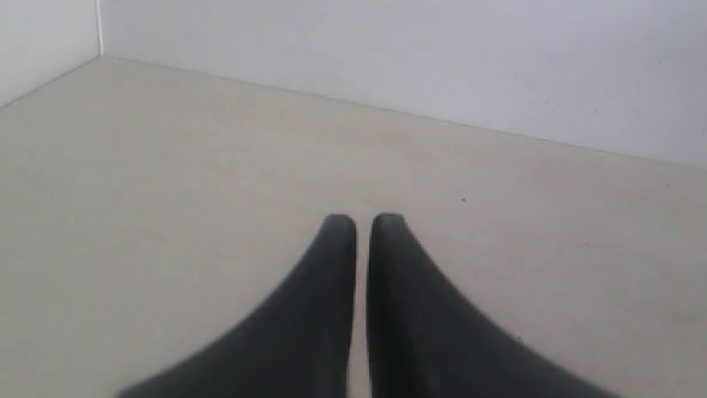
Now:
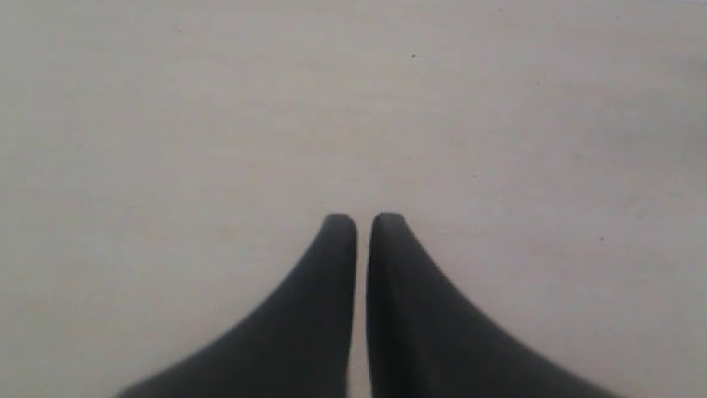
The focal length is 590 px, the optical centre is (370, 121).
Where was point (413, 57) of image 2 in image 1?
[462, 202]
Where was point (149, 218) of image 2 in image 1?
[197, 339]
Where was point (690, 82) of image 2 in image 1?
out of view
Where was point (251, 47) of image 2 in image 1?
[310, 174]
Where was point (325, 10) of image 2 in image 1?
[381, 145]
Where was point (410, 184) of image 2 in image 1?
hidden
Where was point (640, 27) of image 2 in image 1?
[690, 197]
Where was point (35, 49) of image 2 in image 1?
[114, 156]
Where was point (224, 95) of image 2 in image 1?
[279, 220]
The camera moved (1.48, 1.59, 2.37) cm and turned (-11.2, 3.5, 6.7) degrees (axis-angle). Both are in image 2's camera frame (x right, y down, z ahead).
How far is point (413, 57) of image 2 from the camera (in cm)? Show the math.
In image 1: (462, 202)
Lens distortion: small
With the camera's turn undone = (462, 202) rotated by (11.2, -3.5, -6.7) degrees = (427, 77)
Parallax in y = 77 - 57 = 20 px
Pixels from centre = 77 - 121 = -44 px
Depth = (focal length × move down - pixels from centre × move ahead) / parallax = (590 × 1.59 - (-44) × 2.37) / 20 = (938.1 - (-104.28)) / 20 = 1042.38 / 20 = 52.1 cm
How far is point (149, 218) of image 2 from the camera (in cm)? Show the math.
In image 1: (197, 339)
Lens distortion: small
With the camera's turn undone = (197, 339) rotated by (11.2, -3.5, -6.7) degrees = (187, 238)
Parallax in x = 187 - 149 = 38 px
Pixels from centre = 187 - 370 = -183 px
Depth = (focal length × move right - pixels from centre × move ahead) / parallax = (590 × 1.48 - (-183) × 2.37) / 38 = (873.2 - (-433.71)) / 38 = 1306.91 / 38 = 34.4 cm
